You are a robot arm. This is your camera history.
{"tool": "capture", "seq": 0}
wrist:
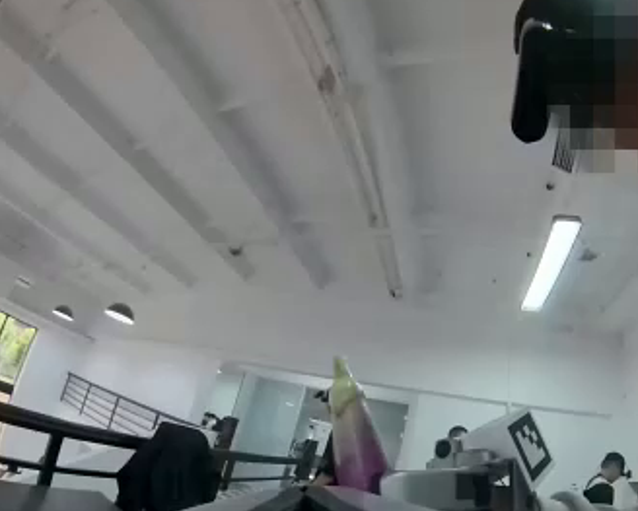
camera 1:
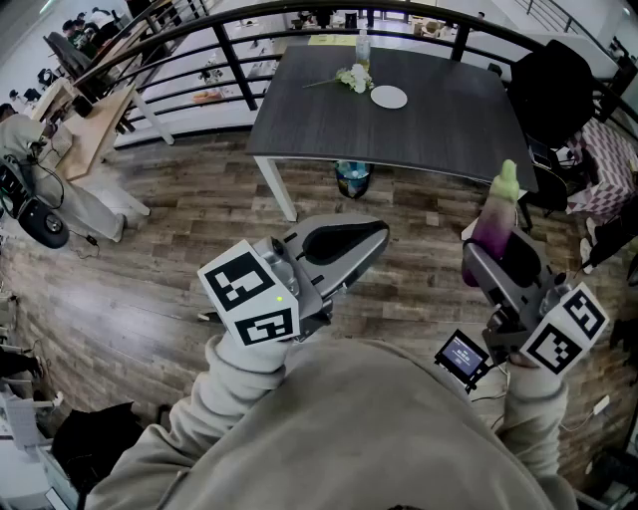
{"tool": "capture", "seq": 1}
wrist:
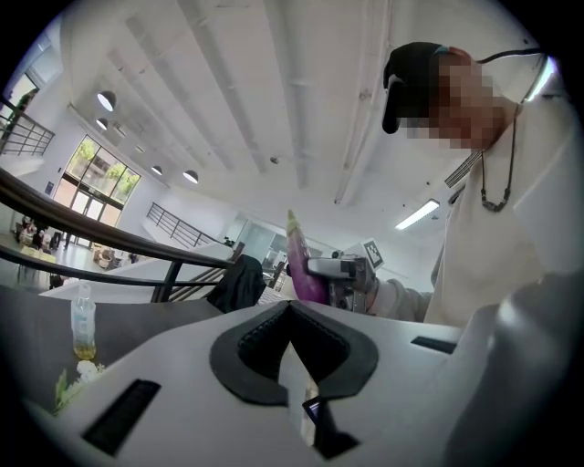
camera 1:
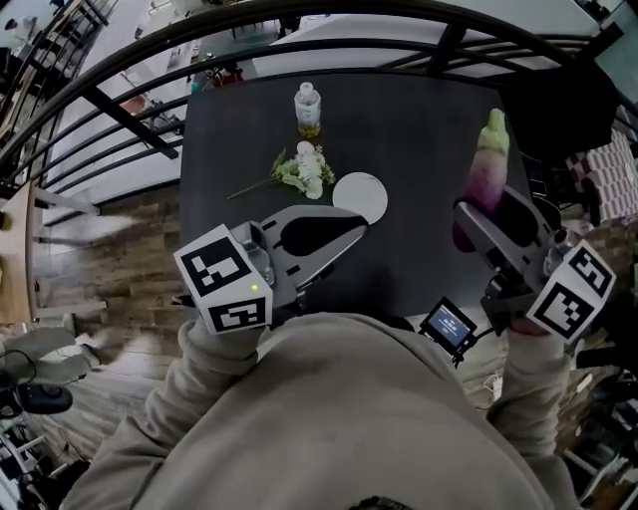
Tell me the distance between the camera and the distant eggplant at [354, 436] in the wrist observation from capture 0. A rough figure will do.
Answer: 0.19 m.
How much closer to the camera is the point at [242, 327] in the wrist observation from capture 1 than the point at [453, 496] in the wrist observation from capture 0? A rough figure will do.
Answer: 0.08 m.
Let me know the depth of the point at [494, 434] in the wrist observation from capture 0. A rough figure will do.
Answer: 0.21 m.
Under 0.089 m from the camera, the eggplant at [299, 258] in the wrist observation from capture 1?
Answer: Nope.
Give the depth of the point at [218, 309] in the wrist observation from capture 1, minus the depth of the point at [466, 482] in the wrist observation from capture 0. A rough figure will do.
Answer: 0.69 m.
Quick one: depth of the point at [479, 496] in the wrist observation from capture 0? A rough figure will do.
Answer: 0.15 m.
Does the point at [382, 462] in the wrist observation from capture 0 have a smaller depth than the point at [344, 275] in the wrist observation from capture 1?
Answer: Yep.
